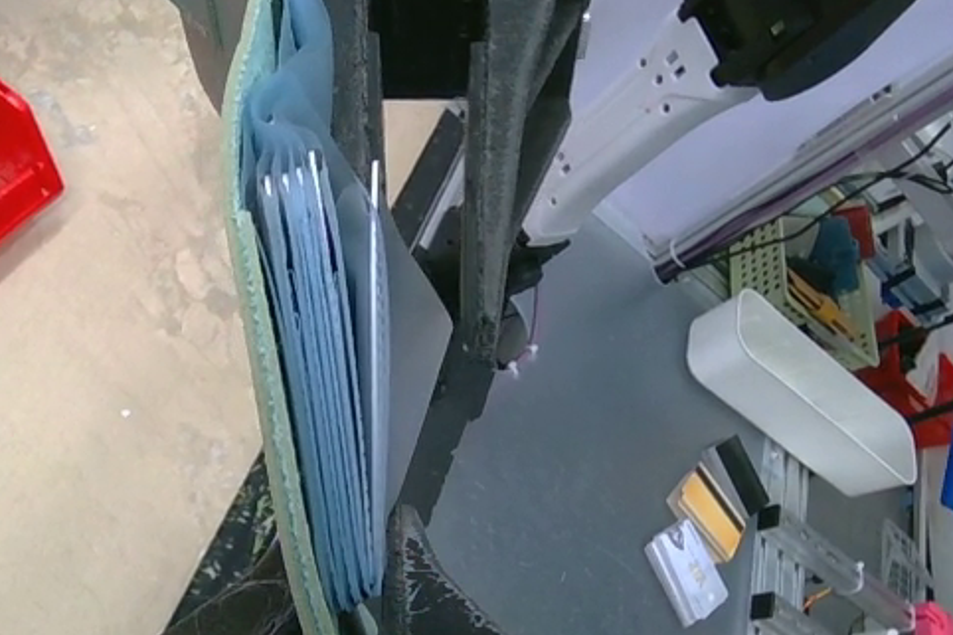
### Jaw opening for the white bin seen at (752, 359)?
11.6 centimeters

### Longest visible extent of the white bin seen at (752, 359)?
33.1 centimeters

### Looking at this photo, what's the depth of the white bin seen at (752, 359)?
85.2 centimeters

